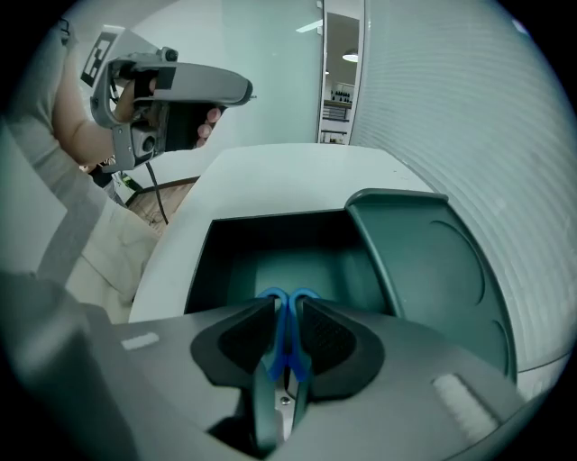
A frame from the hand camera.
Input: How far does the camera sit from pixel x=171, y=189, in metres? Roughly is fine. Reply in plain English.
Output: About 2.0 m from the camera.
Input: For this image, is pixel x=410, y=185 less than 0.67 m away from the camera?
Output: Yep
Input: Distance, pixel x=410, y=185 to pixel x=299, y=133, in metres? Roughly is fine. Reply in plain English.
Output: Estimated: 1.7 m.
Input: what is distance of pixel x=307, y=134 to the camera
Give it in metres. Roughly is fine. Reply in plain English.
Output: 1.5 m.
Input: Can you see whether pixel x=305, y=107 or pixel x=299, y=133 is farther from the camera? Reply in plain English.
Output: Pixel x=299, y=133, I'd say.
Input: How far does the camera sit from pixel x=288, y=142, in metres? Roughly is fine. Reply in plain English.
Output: 1.6 m, roughly.
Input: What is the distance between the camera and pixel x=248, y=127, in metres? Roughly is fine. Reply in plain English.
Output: I'd say 1.4 m.
